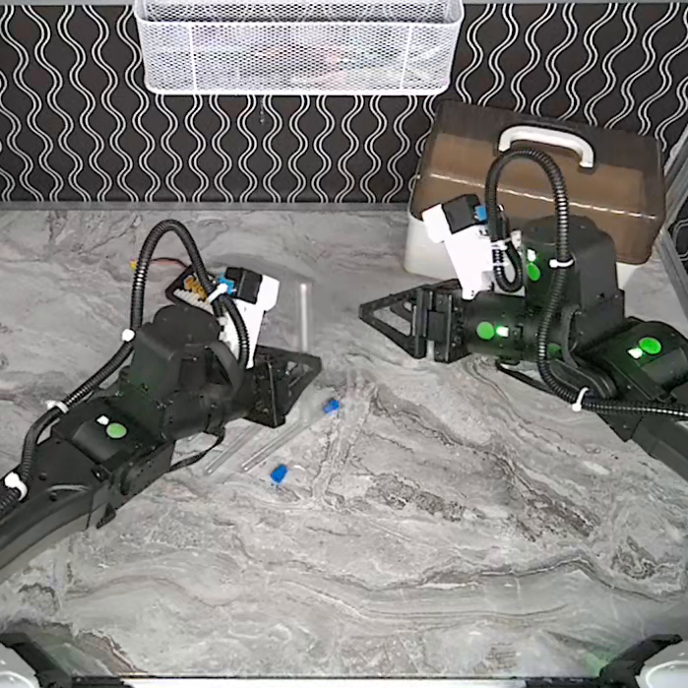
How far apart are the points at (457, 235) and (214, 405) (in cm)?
26.4
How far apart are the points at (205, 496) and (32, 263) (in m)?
0.482
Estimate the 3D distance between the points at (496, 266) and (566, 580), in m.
0.437
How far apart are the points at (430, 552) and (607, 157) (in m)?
0.569
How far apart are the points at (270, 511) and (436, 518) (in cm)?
20.5
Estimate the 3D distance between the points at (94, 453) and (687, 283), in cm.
103.9
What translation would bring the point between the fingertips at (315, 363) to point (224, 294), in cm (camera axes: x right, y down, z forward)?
-8.9, -7.4, -9.8
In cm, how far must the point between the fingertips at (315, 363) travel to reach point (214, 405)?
15.2
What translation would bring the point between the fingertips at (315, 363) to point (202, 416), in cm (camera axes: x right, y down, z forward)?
-10.7, 3.4, -12.1
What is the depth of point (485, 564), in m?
0.868
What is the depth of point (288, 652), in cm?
80.8
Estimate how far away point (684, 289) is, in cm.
119.5
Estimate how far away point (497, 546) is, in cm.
88.2
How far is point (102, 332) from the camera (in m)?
1.080
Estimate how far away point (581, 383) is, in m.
0.546
